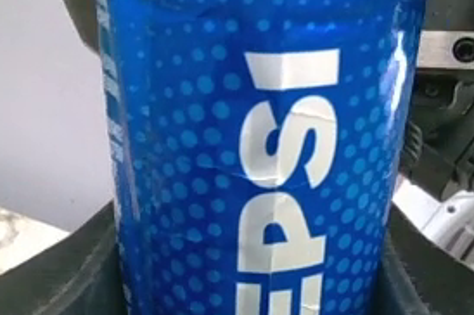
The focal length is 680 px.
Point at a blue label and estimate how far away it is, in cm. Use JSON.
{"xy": [258, 57], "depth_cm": 7.8}
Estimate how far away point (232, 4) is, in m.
0.075
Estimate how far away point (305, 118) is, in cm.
8.2
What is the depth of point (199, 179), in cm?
8.4
